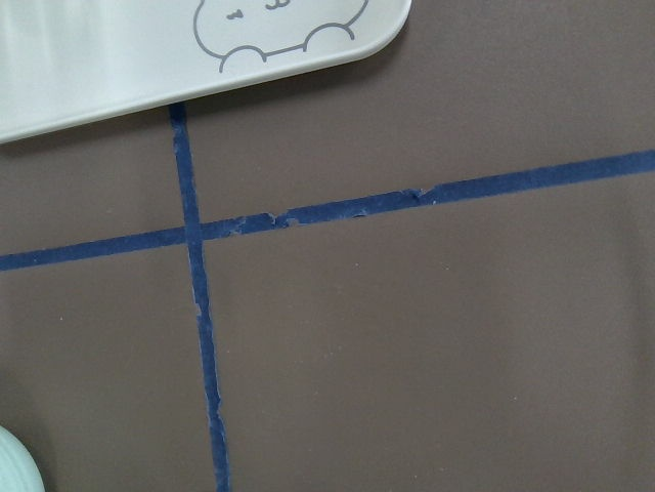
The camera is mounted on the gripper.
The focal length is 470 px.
The distance separating the surface at column 320, row 376 and the surface at column 308, row 169 is roughly 11.4 cm.
In camera coordinates, the surface at column 320, row 376 has a depth of 25.9 cm.
The depth of the surface at column 332, row 150 is 25.7 cm.
